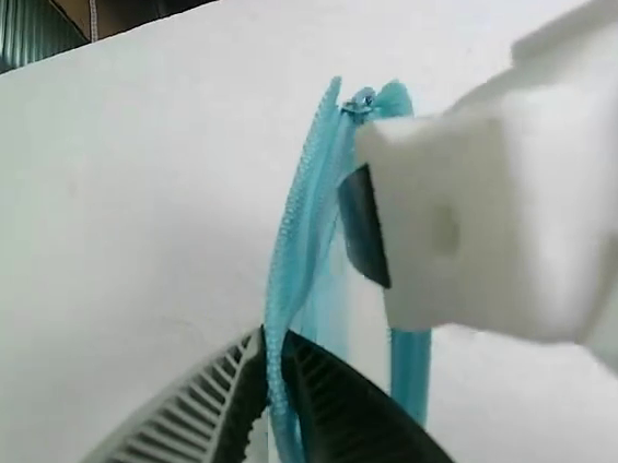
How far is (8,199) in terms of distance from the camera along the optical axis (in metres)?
0.45

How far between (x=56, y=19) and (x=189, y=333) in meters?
1.10

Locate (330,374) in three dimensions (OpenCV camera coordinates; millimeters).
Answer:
(5, 33, 113)

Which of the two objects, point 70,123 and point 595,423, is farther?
point 70,123

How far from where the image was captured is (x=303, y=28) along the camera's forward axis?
0.47 m

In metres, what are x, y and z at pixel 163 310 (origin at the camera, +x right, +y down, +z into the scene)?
(-0.109, 0.059, 0.366)

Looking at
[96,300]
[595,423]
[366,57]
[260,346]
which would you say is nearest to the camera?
[260,346]

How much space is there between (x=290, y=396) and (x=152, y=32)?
492 millimetres

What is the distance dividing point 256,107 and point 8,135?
0.26 meters

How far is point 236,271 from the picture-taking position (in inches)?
14.61

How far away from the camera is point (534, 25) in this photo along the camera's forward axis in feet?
1.40

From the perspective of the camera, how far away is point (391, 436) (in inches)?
3.65

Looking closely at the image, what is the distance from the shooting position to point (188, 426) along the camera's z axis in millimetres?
93

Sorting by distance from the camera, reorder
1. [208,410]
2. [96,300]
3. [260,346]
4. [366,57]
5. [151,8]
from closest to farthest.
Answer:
[208,410] < [260,346] < [96,300] < [366,57] < [151,8]

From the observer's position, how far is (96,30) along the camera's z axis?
128.9cm

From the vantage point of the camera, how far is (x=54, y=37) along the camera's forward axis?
3.715 feet

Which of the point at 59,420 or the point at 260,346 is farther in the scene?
the point at 59,420

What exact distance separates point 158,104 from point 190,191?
0.366 feet

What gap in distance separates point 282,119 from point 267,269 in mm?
140

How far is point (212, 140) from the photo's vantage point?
17.05 inches

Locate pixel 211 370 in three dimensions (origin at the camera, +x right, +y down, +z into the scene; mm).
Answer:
(-22, 32, 112)

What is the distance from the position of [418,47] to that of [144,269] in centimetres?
29.9

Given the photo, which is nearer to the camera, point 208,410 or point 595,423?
point 208,410
